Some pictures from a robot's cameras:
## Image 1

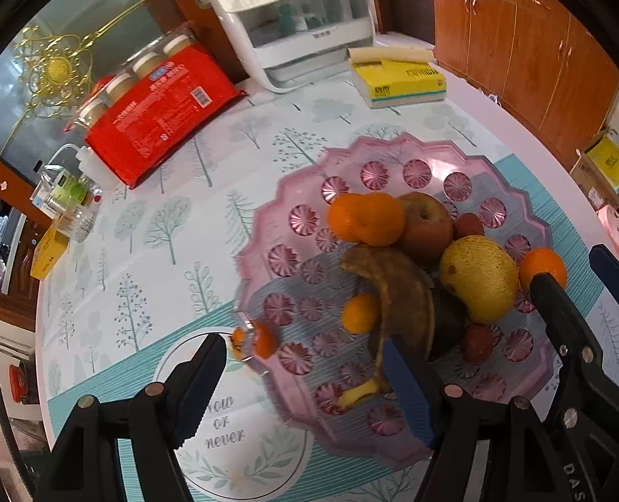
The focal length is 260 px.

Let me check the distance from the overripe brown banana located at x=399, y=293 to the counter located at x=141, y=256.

Approximately 36.0cm

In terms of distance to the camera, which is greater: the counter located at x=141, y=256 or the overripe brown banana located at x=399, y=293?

The counter

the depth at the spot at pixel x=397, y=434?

Approximately 13.6cm

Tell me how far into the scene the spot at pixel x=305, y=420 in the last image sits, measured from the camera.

Approximately 14.2cm

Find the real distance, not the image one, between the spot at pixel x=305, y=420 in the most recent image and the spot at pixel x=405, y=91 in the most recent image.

Approximately 43.0cm

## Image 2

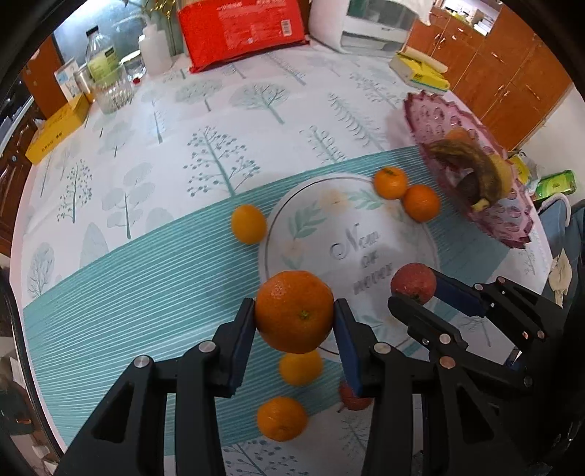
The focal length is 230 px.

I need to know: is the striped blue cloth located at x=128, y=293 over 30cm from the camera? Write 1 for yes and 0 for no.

0

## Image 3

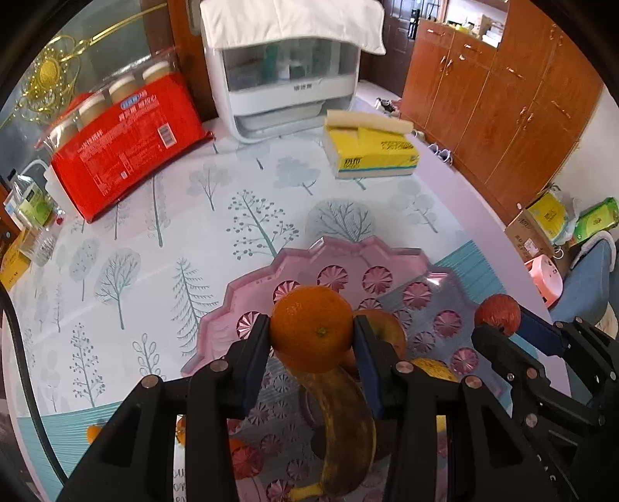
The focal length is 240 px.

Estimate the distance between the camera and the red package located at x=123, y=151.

Approximately 27.7cm

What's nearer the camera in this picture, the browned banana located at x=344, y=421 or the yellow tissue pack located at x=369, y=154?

The browned banana

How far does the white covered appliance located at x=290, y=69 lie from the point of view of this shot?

Approximately 28.8cm

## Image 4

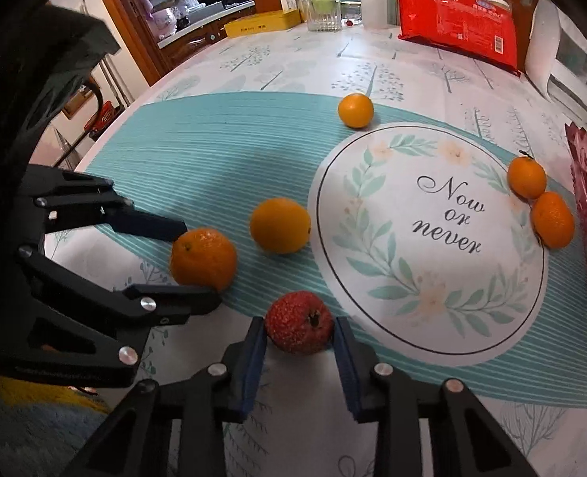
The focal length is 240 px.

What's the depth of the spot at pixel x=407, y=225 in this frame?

Approximately 14.6cm

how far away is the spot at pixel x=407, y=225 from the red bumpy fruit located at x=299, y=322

Approximately 9.7cm

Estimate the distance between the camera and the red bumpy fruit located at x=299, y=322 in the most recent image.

Approximately 10.3cm

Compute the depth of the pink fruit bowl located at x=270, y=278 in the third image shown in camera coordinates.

Approximately 20.0cm

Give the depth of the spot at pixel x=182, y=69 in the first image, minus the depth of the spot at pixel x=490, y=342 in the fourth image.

24.5cm

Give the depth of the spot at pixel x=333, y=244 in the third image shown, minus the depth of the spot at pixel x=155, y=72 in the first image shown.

-11.2cm

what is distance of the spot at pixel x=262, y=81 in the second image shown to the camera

Approximately 30.9cm

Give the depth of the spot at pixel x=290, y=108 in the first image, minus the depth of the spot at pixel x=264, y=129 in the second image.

13.5cm

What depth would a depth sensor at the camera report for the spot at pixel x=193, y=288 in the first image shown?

Approximately 28.9cm

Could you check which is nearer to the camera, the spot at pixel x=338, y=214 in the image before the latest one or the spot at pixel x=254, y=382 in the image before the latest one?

The spot at pixel x=254, y=382 in the image before the latest one

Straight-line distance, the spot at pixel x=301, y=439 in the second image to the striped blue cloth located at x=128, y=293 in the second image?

Approximately 22.3cm

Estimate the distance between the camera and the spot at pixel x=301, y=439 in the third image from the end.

Approximately 15.5cm

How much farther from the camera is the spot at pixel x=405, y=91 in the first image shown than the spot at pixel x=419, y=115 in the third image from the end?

7.0cm

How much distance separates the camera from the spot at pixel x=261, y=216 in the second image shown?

Approximately 20.0cm

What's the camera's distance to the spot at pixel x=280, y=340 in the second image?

Approximately 10.6cm

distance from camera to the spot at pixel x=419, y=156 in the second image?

Approximately 28.4cm

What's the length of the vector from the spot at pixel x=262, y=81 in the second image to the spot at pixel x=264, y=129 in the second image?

Approximately 13.8cm

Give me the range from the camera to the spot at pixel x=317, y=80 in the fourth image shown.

Approximately 25.4cm

